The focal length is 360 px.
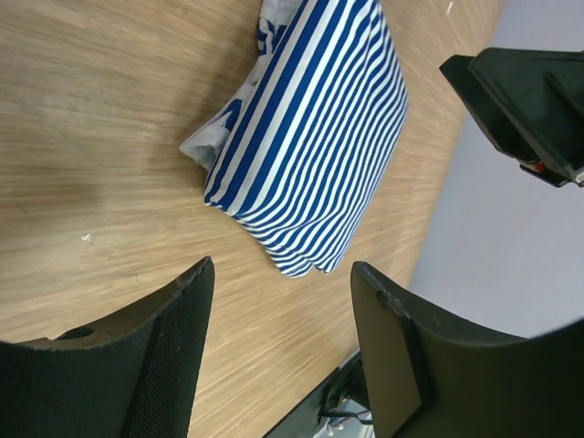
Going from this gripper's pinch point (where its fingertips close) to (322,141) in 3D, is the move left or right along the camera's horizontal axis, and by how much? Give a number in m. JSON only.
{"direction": "right", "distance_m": 0.020}

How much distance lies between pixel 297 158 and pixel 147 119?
0.075m

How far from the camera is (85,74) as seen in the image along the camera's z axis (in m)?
0.132

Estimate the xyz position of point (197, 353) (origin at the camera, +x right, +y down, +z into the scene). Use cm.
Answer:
(-3.1, 4.3, 11.6)

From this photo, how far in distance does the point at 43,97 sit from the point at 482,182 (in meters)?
0.763

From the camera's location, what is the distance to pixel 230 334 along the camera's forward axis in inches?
10.64

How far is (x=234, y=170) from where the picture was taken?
0.174 m

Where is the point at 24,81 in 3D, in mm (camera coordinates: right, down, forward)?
(-89, -46, 118)

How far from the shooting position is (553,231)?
0.669 m

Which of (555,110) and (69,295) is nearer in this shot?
(69,295)

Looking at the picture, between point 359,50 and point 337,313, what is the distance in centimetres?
33.1

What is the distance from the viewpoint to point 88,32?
0.128 metres

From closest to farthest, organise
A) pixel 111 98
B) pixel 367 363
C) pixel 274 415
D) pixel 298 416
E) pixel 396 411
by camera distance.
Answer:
pixel 396 411, pixel 367 363, pixel 111 98, pixel 274 415, pixel 298 416

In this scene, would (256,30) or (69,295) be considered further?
(256,30)

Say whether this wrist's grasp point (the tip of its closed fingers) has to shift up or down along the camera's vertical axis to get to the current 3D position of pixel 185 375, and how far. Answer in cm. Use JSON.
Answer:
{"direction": "down", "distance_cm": 2.6}

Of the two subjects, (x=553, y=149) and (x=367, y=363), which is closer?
(x=367, y=363)

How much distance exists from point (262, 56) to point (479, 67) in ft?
0.380

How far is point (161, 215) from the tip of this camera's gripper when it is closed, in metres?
0.074

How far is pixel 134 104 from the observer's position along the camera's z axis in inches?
5.96

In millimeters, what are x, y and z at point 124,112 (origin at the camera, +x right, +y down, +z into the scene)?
(-71, -45, 149)

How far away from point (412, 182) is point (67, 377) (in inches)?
21.21

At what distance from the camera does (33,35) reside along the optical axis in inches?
4.56

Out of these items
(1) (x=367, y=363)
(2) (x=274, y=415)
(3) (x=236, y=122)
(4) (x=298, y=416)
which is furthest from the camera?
(4) (x=298, y=416)

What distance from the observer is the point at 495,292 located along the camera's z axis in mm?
739

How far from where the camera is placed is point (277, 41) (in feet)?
0.624

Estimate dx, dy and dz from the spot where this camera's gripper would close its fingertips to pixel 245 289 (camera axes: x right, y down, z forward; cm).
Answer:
(-3.2, 3.3, 11.7)

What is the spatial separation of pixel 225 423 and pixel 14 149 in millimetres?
279
